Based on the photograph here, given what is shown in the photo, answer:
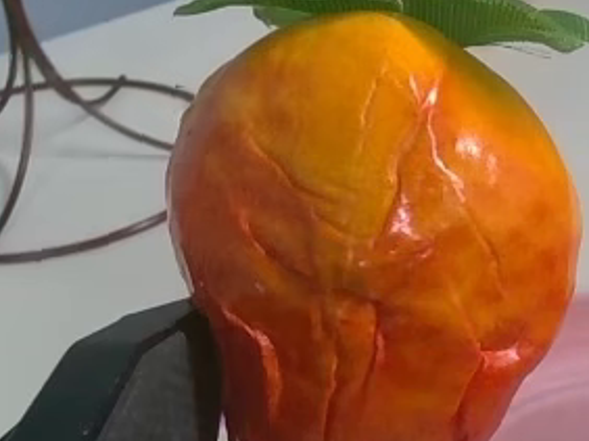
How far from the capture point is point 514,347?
0.084 metres

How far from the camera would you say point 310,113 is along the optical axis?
82 mm

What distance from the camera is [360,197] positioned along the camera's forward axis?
0.080m

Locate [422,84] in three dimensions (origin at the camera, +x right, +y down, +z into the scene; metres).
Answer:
(0.013, -0.014, 0.082)

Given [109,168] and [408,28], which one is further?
[109,168]

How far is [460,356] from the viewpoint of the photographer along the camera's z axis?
81 mm

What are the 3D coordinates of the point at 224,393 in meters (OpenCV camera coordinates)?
(-0.007, 0.019, 0.094)

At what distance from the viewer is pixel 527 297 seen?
3.27 inches

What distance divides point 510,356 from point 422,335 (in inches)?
0.41

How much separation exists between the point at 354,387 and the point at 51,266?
272mm

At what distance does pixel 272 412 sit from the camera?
0.086m

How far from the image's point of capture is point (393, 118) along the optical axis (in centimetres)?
8.1

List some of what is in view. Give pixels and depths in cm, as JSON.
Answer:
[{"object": "fruit", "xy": [368, 245], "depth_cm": 8.0}]

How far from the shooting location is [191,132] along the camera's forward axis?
91mm

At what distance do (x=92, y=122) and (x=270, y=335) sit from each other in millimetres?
365

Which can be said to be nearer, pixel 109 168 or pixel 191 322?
pixel 191 322
